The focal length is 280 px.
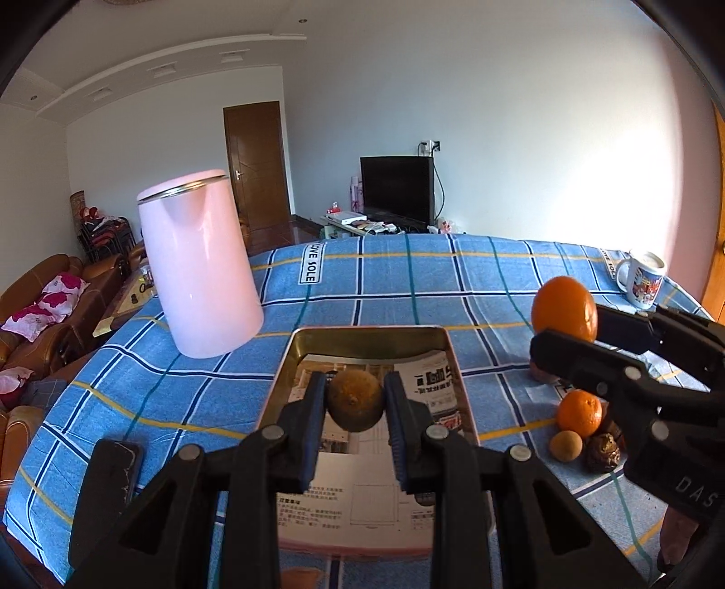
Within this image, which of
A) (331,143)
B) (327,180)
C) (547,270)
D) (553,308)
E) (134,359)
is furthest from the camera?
(327,180)

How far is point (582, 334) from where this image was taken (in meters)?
0.086

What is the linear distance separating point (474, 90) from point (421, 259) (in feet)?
4.681

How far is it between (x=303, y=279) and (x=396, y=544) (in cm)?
37.3

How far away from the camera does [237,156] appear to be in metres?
3.383

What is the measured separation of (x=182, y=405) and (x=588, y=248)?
73.7 centimetres

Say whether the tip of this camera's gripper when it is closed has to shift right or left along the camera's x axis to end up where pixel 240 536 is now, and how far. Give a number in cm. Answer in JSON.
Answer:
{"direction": "left", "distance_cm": 2.4}

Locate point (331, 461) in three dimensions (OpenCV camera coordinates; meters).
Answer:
(-0.018, 0.116, 0.190)

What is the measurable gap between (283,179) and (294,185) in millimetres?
225

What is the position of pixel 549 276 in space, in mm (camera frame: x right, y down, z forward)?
(343, -60, 399)

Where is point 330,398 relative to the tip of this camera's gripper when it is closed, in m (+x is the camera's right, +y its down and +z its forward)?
(-0.010, 0.001, -0.022)

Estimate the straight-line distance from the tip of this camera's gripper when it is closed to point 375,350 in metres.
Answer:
0.152

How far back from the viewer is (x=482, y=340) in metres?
0.302

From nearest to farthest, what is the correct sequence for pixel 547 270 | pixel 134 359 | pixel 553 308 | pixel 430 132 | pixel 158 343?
pixel 553 308 < pixel 134 359 < pixel 158 343 < pixel 547 270 < pixel 430 132

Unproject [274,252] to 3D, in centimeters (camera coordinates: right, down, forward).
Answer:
(-14.1, -10.1, 46.5)

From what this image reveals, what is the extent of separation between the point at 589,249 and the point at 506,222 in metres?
1.008

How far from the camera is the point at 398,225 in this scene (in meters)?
1.843

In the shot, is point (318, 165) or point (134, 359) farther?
point (318, 165)

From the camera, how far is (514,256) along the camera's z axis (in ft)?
1.382

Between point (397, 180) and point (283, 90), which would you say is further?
point (283, 90)

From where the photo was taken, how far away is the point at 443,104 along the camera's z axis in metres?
1.300

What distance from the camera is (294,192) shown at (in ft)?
13.179

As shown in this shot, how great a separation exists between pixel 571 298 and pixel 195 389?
0.321 m

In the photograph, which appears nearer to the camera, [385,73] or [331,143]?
[385,73]

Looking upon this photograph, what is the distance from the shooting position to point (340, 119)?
228.8 cm

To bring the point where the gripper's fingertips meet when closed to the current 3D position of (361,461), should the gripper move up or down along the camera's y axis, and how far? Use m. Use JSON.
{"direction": "down", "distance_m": 0.081}

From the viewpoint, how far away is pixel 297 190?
12.825 ft
